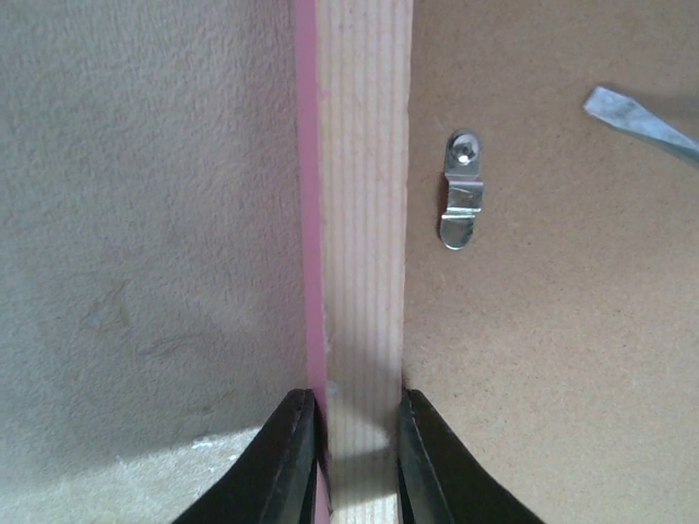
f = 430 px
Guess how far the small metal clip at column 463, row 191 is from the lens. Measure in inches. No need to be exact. Maybe 3 in.
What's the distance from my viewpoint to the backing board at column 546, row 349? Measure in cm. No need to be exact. I'd say 10 cm.
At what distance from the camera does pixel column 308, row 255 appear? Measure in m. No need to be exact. 0.08 m or so.
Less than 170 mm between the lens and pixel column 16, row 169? Yes
